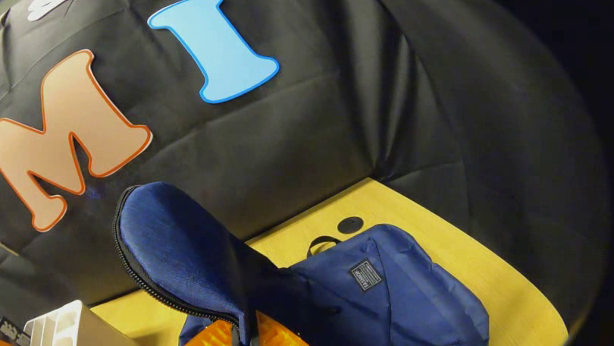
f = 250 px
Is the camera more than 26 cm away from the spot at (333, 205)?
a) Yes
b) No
a
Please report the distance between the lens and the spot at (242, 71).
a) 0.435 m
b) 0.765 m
a
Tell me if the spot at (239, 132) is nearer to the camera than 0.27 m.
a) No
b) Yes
a
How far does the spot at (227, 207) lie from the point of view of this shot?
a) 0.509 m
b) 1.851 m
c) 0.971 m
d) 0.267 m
a
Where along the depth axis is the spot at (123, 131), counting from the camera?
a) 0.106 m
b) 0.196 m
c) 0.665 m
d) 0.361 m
d
